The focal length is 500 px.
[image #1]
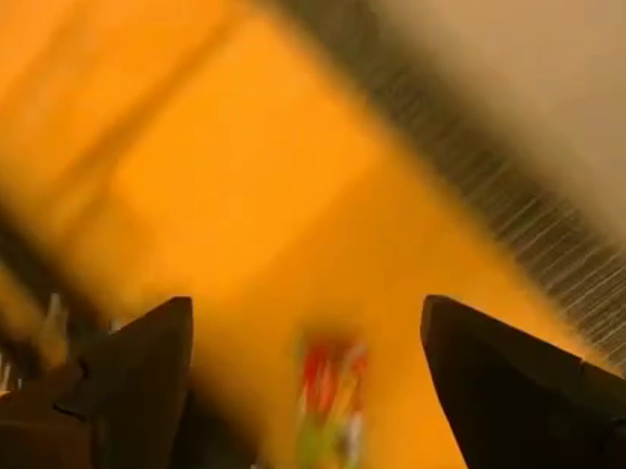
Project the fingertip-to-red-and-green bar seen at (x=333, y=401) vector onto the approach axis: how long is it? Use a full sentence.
The approach-axis offset between the TCP and the red-and-green bar seen at (x=333, y=401) is 4.7 inches.
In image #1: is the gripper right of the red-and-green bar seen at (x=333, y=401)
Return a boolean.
False
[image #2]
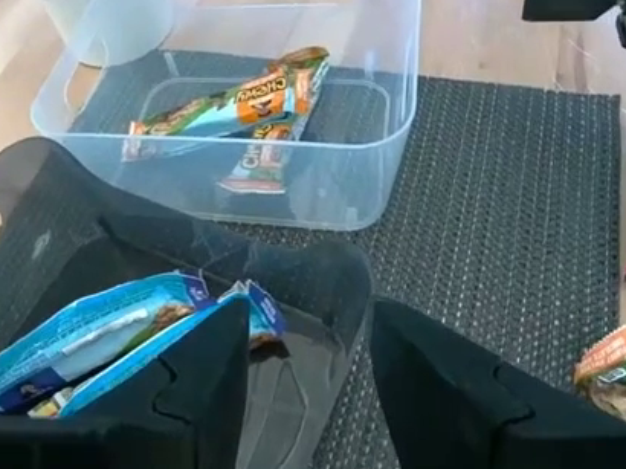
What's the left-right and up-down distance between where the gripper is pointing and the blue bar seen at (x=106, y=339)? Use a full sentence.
Centering the claw on the blue bar seen at (x=106, y=339) means moving it 3.1 inches to the left and 3.0 inches down.
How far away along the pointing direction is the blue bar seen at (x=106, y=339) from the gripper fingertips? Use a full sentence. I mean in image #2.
Counting only the direction the gripper points, the blue bar seen at (x=106, y=339) is ahead of the jaw tips by 4.4 inches.
